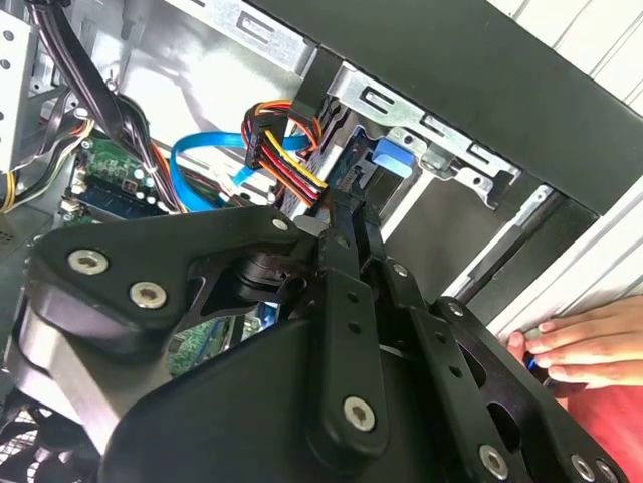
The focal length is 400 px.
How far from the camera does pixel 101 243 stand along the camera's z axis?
7.7cm

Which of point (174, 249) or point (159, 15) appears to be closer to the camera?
point (174, 249)

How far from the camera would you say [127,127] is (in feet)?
0.773

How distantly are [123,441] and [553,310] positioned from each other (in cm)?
46.4

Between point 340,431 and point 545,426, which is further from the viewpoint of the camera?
point 545,426

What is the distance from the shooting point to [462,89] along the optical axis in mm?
135

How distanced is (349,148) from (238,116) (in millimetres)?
170

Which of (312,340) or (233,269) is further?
(233,269)

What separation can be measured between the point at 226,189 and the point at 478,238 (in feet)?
0.546

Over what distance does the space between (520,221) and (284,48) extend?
0.118 m

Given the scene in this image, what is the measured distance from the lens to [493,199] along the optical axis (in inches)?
6.61

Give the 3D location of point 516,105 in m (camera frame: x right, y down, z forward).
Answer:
(0.069, -0.046, 0.138)

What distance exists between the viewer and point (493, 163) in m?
0.154

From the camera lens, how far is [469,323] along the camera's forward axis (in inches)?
4.73

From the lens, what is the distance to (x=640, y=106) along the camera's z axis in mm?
311

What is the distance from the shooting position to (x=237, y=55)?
28.9 cm

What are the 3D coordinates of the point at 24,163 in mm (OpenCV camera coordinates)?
(-177, -45, 235)
